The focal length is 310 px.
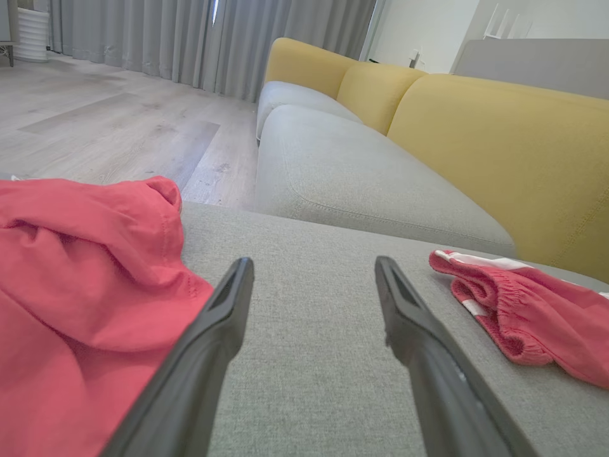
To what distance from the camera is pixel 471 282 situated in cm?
29.1

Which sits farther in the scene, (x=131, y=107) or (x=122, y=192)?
(x=131, y=107)

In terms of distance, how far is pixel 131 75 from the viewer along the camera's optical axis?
2.805 metres

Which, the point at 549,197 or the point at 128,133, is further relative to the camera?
the point at 128,133

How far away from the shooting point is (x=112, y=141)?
1.406 m

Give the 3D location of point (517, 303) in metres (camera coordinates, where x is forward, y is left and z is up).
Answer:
(0.250, -0.179, -0.063)

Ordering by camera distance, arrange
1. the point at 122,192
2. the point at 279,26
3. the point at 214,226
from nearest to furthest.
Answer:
the point at 122,192
the point at 214,226
the point at 279,26

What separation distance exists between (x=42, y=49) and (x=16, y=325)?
316.2 cm

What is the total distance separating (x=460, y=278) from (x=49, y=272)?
31.8 centimetres

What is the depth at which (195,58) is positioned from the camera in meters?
3.078

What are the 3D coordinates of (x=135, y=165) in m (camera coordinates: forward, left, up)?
(1.252, 0.670, 0.250)

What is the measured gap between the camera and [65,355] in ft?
0.458

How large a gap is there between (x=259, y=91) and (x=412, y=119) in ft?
7.609

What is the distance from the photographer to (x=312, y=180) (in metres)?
0.613

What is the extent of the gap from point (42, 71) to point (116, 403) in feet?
9.494

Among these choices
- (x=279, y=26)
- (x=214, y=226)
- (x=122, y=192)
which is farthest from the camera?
(x=279, y=26)

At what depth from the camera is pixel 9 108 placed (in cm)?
140.6

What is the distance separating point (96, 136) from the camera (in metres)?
1.404

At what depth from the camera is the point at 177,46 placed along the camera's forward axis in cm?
299.3

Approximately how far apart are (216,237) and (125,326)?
13.4 cm

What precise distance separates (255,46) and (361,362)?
348.4 centimetres

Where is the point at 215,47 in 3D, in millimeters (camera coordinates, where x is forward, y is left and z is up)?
(3057, 857, 1741)

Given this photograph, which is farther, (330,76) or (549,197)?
(330,76)
